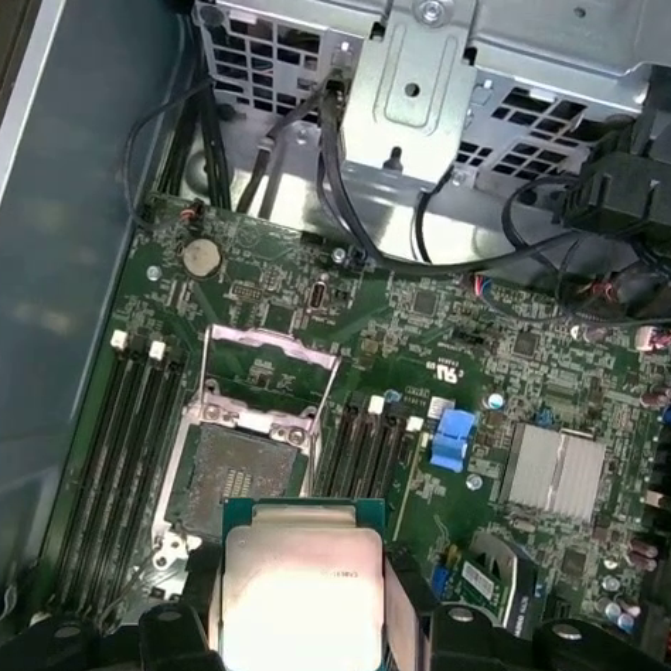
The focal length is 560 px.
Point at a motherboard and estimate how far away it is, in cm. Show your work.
Location: (268, 364)
Edges: (86, 396), (652, 548)
Size in pixels = sqrt((652 - 86)^2 + (548 - 396)^2) = 586 px
Physical size: about 30.7 cm
Distance = focal length * physical size / size in pixels = 560 * 30.7 / 586 = 29.3 cm
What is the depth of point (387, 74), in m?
0.229
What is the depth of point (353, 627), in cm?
14.7
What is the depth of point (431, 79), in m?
0.229
